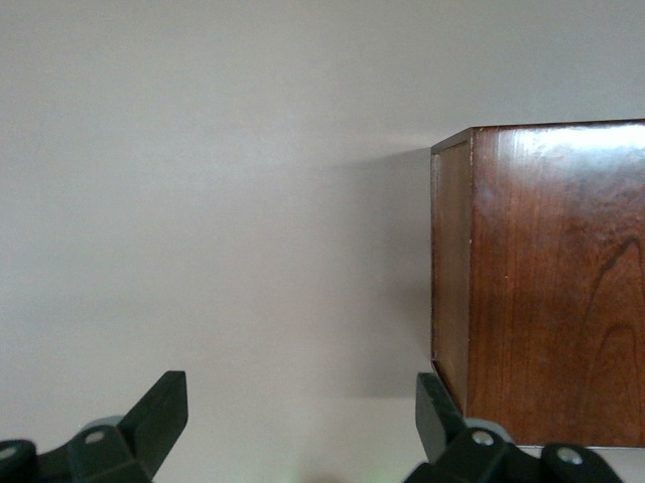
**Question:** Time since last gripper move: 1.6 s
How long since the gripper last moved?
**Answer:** 1.6 s

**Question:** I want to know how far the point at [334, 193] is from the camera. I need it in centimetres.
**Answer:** 60.8 centimetres

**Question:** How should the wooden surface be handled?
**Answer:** Gently, to avoid scratching its finish.

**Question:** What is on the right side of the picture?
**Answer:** It is a glossy, brown, box-shaped wooden object.

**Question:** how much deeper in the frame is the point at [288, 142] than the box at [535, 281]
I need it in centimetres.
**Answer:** 20.6 centimetres

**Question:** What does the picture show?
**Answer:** A glossy brown wooden cabinet or box against a pale wall, with two black gripper fingers at the bottom edge.

